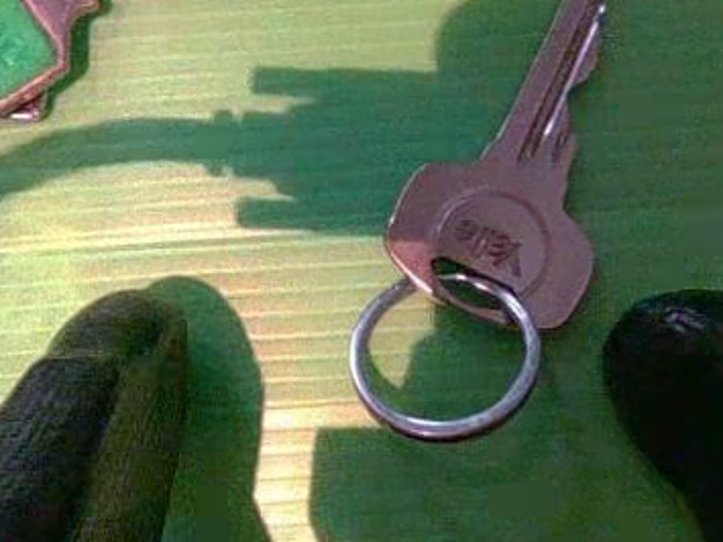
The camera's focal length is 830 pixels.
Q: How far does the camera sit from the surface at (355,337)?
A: ~105 mm
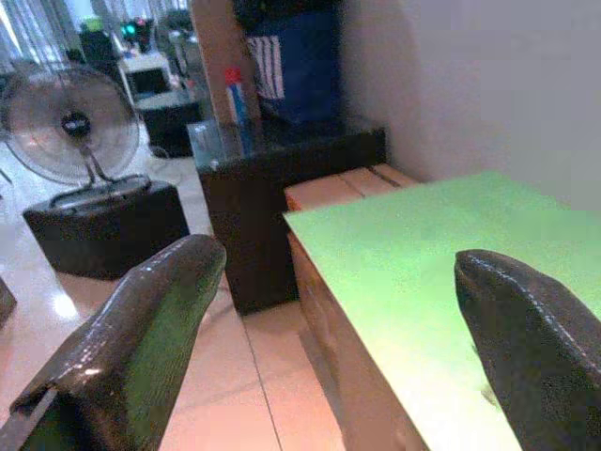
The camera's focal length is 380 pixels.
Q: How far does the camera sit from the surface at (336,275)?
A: ~494 mm
